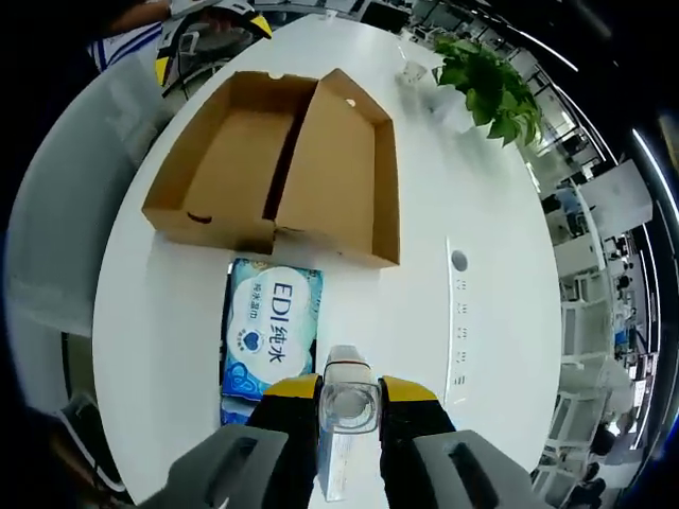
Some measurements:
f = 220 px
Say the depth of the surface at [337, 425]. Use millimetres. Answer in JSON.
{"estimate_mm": 80}
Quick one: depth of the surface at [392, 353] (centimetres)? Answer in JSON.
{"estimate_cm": 29.2}
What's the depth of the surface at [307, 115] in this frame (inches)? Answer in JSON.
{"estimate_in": 9.2}
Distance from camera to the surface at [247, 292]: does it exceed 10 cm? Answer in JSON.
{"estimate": true}
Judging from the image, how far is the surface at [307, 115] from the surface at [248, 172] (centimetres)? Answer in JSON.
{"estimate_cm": 12.0}
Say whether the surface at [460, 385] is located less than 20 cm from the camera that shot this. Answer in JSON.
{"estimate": false}
